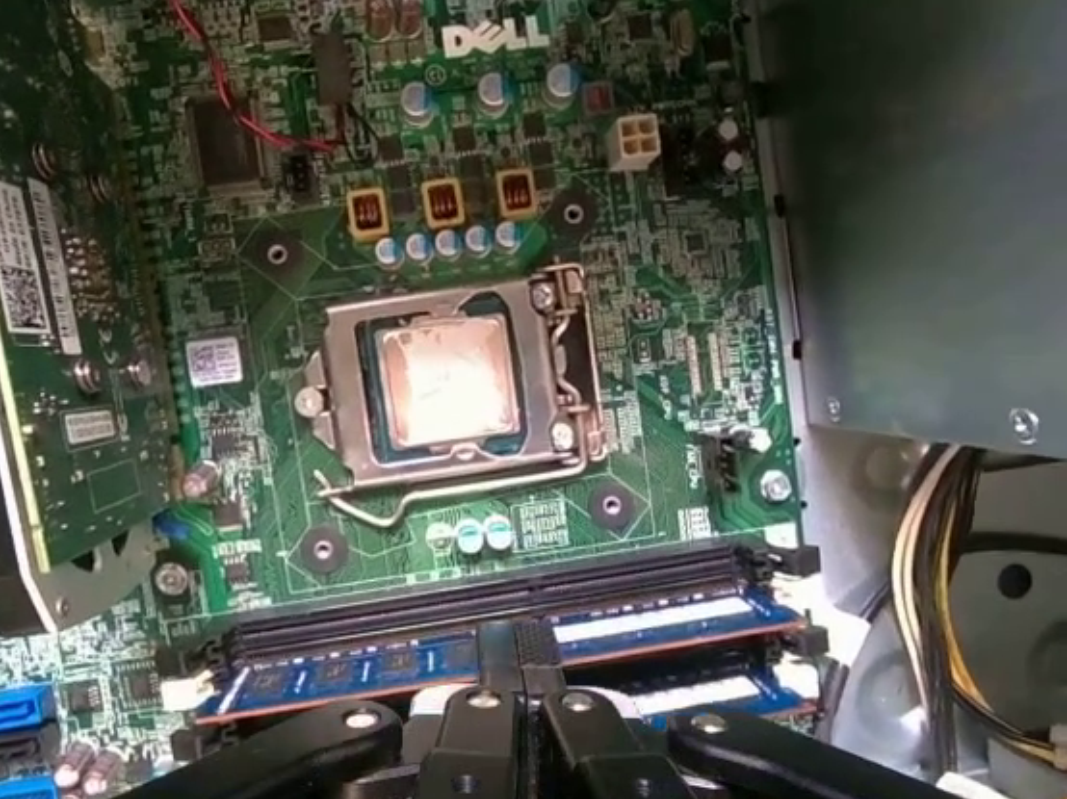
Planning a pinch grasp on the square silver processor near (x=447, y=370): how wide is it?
Roughly 0.032 m.
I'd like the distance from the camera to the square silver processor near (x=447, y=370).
Roughly 0.189 m.
